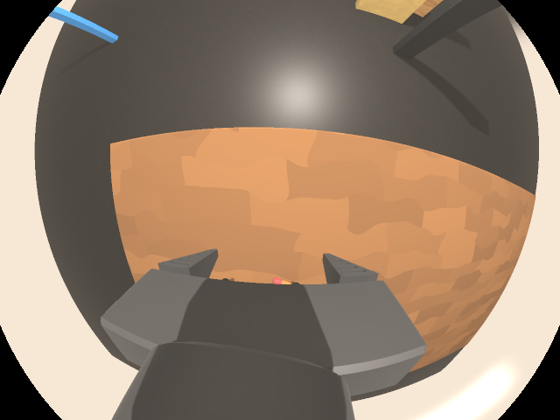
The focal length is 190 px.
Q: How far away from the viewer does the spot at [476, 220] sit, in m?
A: 0.236 m
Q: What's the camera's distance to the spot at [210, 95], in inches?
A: 40.1 in
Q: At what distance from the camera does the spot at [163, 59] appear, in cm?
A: 91.3 cm
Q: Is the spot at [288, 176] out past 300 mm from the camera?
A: no
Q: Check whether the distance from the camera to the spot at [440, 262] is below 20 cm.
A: no
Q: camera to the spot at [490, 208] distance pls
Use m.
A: 0.228 m
